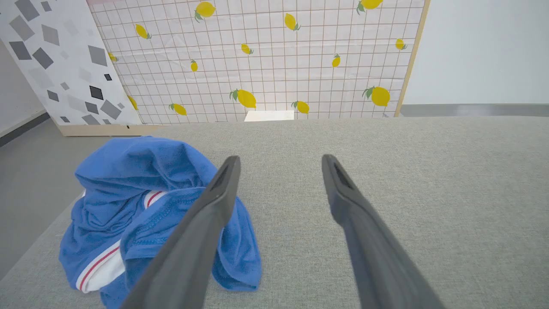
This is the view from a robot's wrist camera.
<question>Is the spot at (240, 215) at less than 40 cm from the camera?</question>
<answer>yes</answer>
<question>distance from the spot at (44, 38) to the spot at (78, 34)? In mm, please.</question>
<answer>185 mm</answer>
